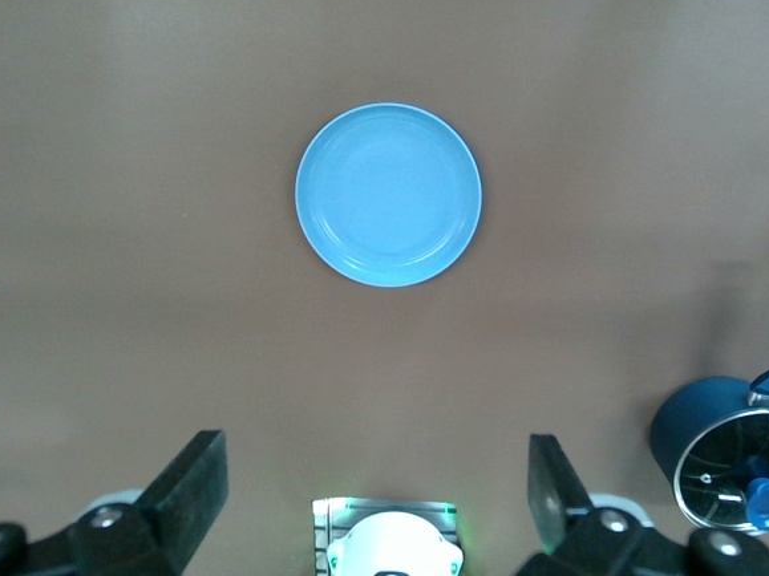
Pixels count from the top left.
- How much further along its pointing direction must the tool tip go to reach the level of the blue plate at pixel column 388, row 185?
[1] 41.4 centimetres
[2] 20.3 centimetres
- 1
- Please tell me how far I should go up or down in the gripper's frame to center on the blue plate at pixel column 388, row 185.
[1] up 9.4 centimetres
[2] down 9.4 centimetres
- 1
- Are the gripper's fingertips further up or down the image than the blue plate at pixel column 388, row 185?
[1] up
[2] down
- 2
